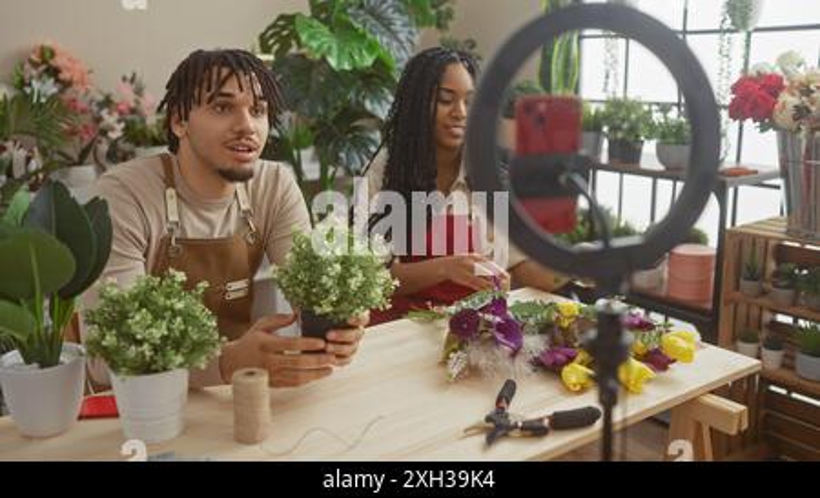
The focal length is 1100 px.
**Question:** Tell which is farther away: the flower bouquet or the smartphone.
**Answer:** Farther: the flower bouquet

**Question:** does the white ceramic pot at (152, 405) sit further than 100 cm away from the lens
Return a boolean.
**Answer:** True

**Question:** The woman with braided hair is it farther from camera than the man's beige shirt? Return a boolean.
**Answer:** True

**Question:** Could you estimate how far the man with dreadlocks at (217, 214) is from the camera, in cm?
**Answer:** Estimated at 229 cm.

**Question:** If I drew a straight line from the man with dreadlocks at (217, 214) to the flower bouquet at (547, 342), how long would it be, in cm?
**Answer:** They're about 75 cm apart.

**Question:** Estimate the real-world distance between the smartphone at (549, 139) and the surface at (565, 385). Measure in cm.
**Answer:** The distance is about 79 cm.

